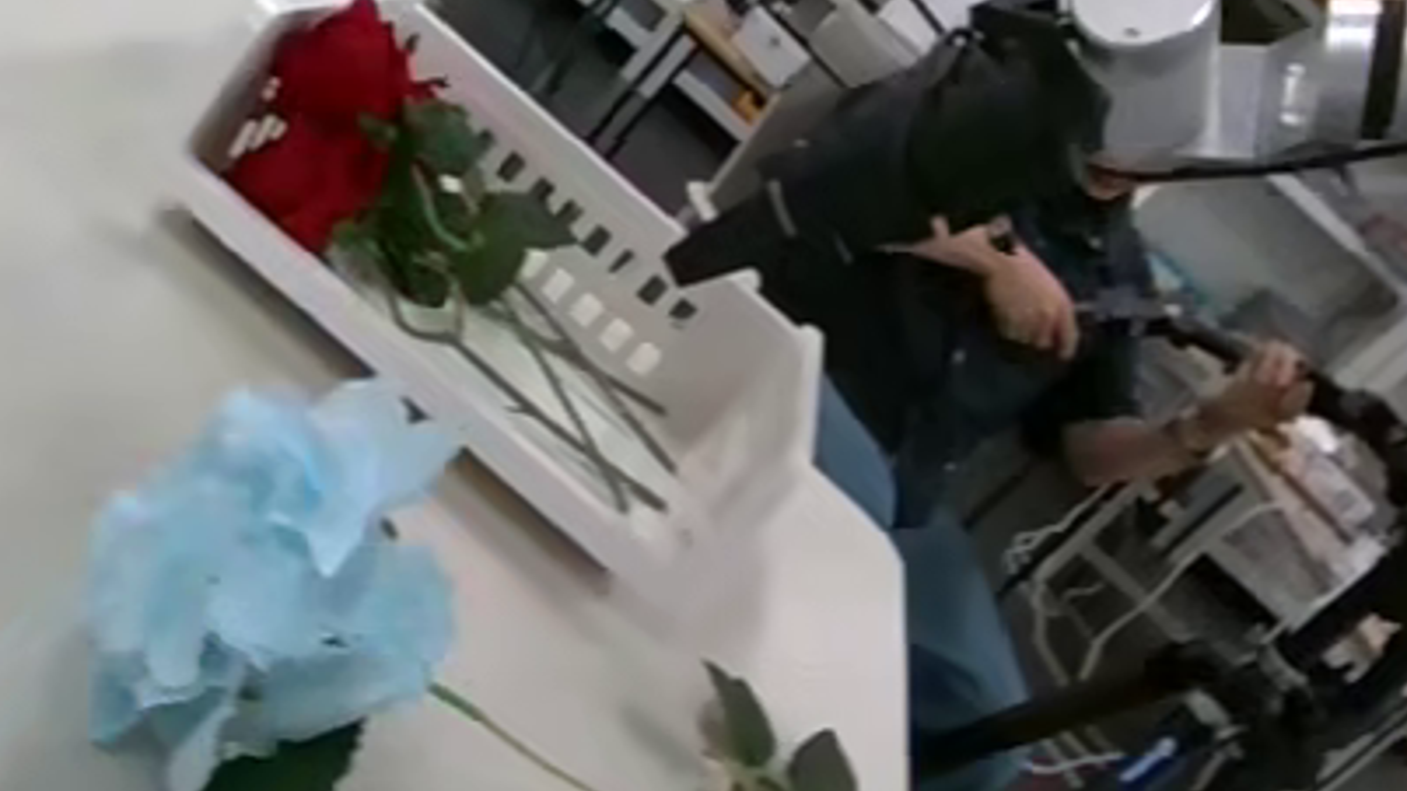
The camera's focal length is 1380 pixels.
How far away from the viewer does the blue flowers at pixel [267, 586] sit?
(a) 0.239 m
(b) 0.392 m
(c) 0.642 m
(b) 0.392 m
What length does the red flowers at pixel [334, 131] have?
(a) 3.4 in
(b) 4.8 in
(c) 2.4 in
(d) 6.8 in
(b) 4.8 in
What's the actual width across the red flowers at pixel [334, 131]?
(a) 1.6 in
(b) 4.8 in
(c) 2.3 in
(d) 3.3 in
(d) 3.3 in
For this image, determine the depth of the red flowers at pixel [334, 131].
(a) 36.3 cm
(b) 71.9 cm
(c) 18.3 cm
(b) 71.9 cm
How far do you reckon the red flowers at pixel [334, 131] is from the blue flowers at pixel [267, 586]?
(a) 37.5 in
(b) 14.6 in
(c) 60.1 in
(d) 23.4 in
(b) 14.6 in
